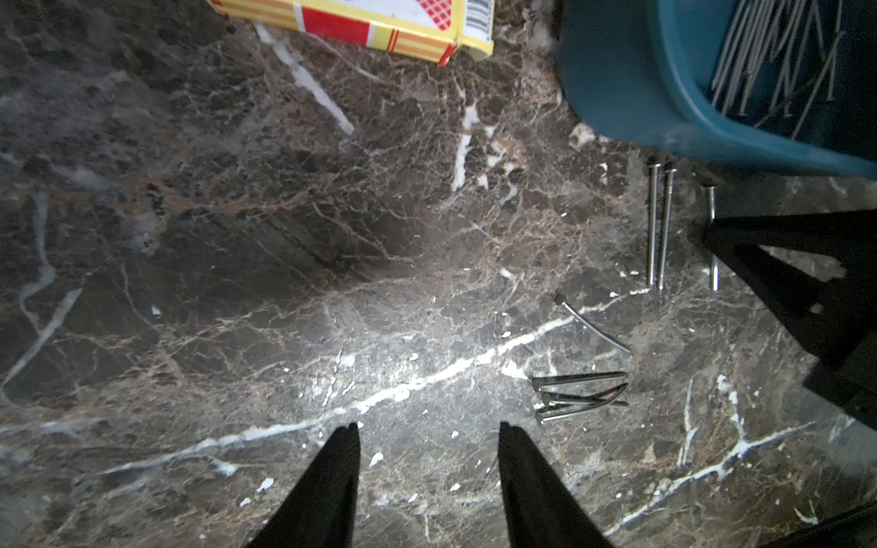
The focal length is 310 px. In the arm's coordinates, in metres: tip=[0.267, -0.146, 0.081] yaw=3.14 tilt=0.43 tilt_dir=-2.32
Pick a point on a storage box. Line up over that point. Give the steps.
Storage box: pixel (617, 71)
Spot straight below the gripper: (392, 351)
Gap right in the picture: about 0.082 m
Gap up in the picture: about 0.115 m
Picture right, in the arm's axes = (cos(yaw), sin(yaw)) = (cos(3.14), sin(3.14)) = (-1.000, 0.002)
Picture up, in the arm's axes = (-sin(yaw), cos(yaw)) = (-0.002, -1.000)
Move = gap right * picture right + gap up * picture up = 0.082 * (-1.000, 0.002) + 0.115 * (-0.002, -1.000) = (-0.082, -0.115) m
Goal = tip + move = (0.267, -0.146) + (-0.082, -0.115) = (0.185, -0.261) m
Distance to move = sqrt((-0.082)^2 + (-0.115)^2) = 0.141 m
Already lined up (within 0.02 m)? 0.141 >= 0.02, so no
